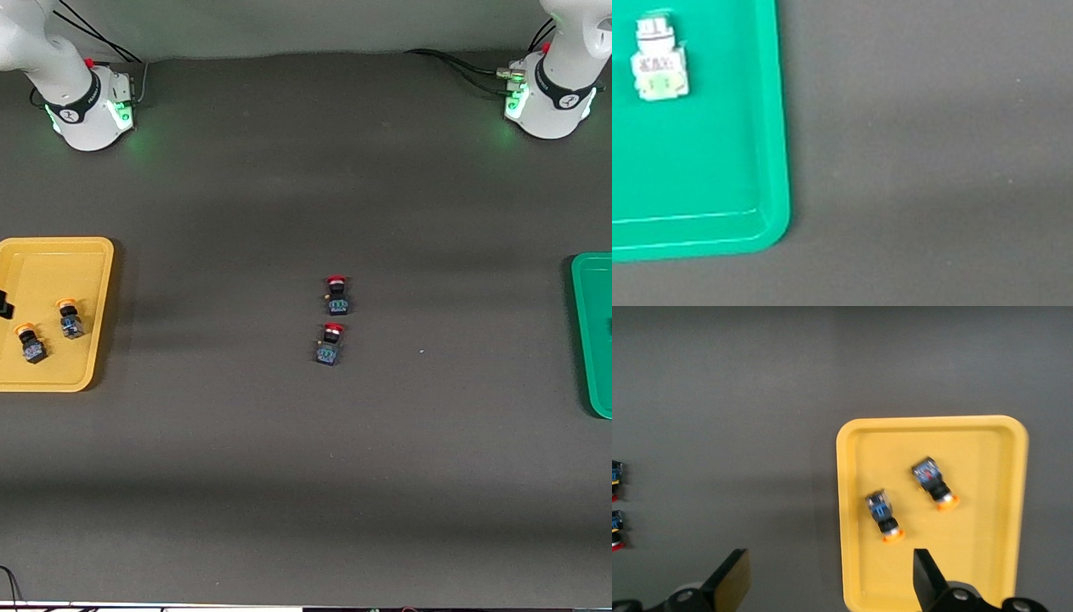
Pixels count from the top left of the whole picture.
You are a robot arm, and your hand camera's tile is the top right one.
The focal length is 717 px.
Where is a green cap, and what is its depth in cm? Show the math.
Pixel: (659, 63)
Edge pixels: (652, 15), (664, 99)
Size in pixels = √((664 - 652)² + (99 - 15)²) = 85 px
Physical size ≈ 6.4 cm
Depth = focal length · physical size / size in pixels = 717 · 6.4 / 85 = 54.0 cm
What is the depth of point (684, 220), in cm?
60.7
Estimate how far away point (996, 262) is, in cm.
63.0
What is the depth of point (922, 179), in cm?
60.3
